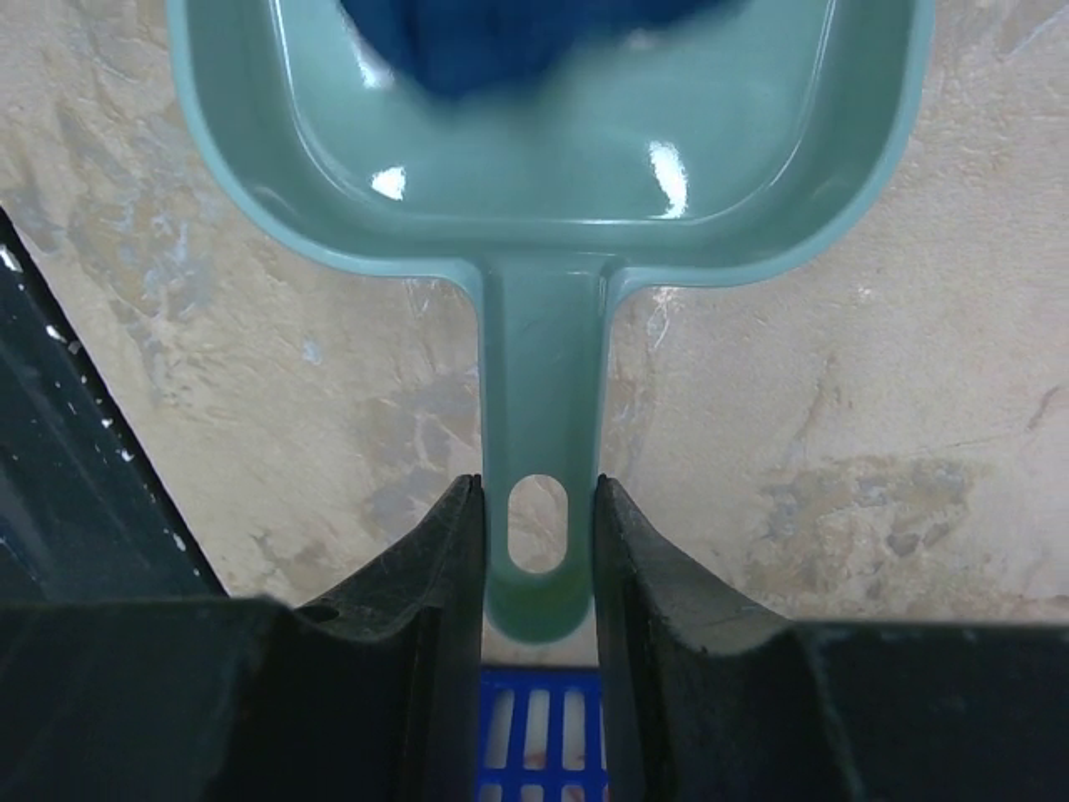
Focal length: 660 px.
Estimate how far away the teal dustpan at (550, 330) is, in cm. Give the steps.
True size: about 12.7 cm
Opposite edges: (550, 76), (550, 642)
Size in the image = 642 - 76 = 566 px
Depth = focal length * true size / size in the image = 660 * 12.7 / 566 = 14.8 cm
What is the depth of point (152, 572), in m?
0.257
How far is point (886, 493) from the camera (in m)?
0.244
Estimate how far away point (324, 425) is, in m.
0.224
